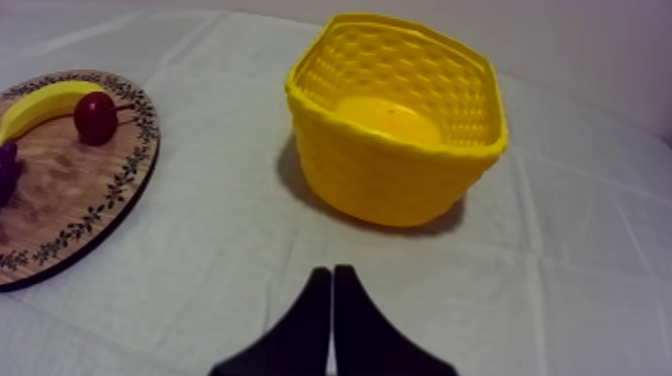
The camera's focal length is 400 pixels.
Where along the depth axis is the surface at <47, 223>, counting from the camera in centimetres? Roughly is fine. Spell it out.
Answer:
Twenty-seven centimetres.
Which is the far one, the surface at <24, 64> or the surface at <31, 343>?
Answer:
The surface at <24, 64>.
How far from the camera would you say the surface at <44, 24> is in centimetres? Roughly is fine. Spell it out.
Answer:
Fifty centimetres.
Camera distance of the surface at <580, 250> in centimetres? Roughly is fine. Spell it out.
Answer:
Thirty-six centimetres.
Distance of the surface at <580, 250> relative to the surface at <24, 64> in centimetres? Roughly is fine. Spell it out.
Answer:
Seventy-six centimetres.
Is the surface at <108, 159> or is the surface at <44, 218> the farther one from the camera?
Answer:
The surface at <108, 159>.
